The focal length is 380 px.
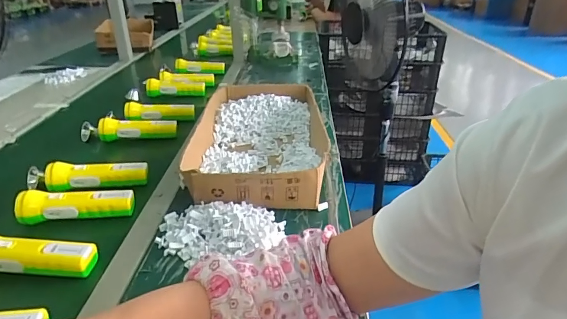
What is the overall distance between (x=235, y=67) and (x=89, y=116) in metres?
0.720

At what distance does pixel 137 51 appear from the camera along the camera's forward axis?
1.626 metres

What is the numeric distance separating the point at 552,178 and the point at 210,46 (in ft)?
4.947

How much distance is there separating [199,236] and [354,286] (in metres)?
0.247

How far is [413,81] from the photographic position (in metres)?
1.813

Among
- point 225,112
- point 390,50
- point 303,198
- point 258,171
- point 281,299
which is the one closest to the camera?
point 281,299

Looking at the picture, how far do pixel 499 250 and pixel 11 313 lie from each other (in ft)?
1.561

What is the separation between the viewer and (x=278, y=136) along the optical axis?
2.811 ft

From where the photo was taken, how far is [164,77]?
3.721 ft

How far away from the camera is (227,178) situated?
1.944 feet

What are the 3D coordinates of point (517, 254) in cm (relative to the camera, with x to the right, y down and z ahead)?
(15.2, 6.2, 24.9)

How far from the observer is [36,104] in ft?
3.515

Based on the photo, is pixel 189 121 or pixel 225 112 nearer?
pixel 225 112

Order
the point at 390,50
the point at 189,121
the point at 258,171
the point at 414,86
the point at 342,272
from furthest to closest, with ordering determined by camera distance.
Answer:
the point at 414,86, the point at 390,50, the point at 189,121, the point at 258,171, the point at 342,272

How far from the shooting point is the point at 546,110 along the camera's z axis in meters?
0.238

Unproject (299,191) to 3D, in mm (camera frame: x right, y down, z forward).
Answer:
(25, 51, 614)

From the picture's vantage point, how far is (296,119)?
89.1cm

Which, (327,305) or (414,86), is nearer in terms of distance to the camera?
(327,305)

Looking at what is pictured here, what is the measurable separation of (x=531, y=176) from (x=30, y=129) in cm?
104.3

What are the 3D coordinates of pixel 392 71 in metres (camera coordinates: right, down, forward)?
(0.334, -0.269, 1.174)

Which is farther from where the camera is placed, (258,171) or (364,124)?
(364,124)

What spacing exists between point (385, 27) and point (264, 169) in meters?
0.587

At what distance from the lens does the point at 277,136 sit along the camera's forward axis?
858 millimetres
